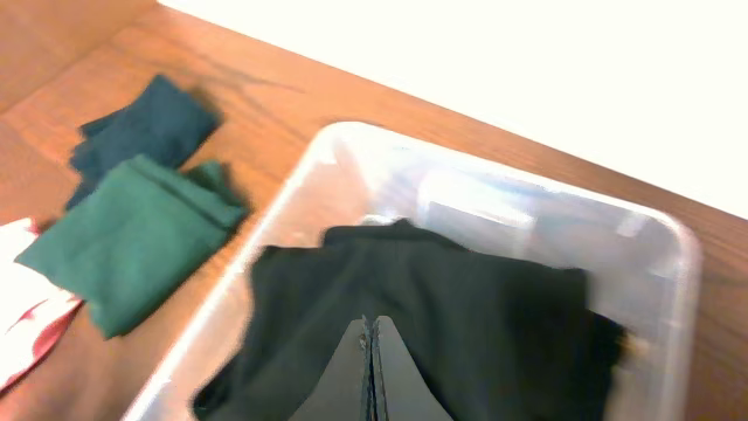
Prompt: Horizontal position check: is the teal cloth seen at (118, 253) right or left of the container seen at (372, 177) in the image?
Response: left

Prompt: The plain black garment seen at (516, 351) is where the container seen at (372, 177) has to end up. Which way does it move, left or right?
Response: right

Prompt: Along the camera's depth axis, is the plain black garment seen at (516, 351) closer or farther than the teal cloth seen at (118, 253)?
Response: closer

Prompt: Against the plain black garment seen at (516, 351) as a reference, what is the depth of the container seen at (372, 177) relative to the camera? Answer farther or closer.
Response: farther

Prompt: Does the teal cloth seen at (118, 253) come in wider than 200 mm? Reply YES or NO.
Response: NO

